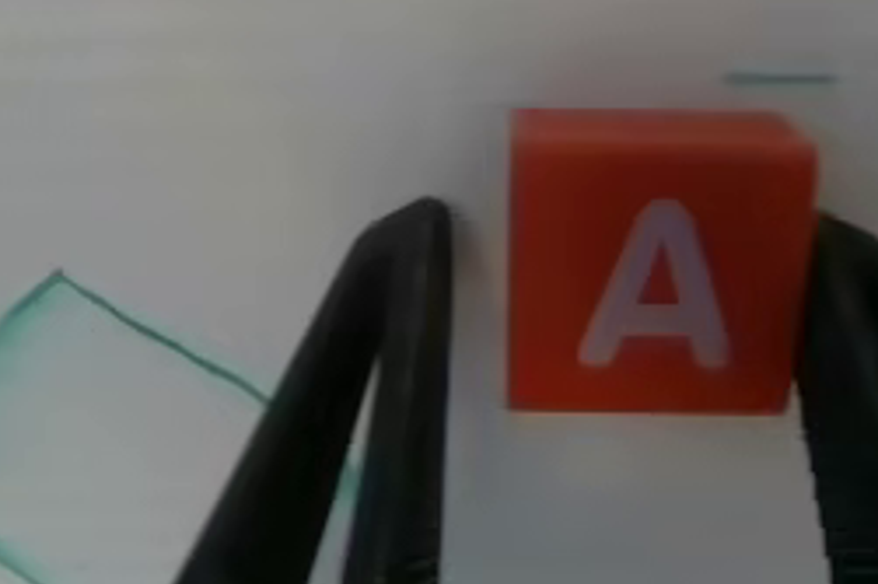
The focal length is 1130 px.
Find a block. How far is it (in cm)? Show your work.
Location: (659, 197)
Edge pixels: (513, 259), (807, 264)
Size in pixels = sqrt((807 - 513)**2 + (264 - 259)**2) = 294 px
Actual size ~ 2.9 cm
Distance = focal length * actual size / size in pixels = 1130 * 2.9 / 294 = 11.1 cm
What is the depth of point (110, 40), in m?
0.118
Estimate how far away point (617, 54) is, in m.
0.119
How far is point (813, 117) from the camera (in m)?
0.122
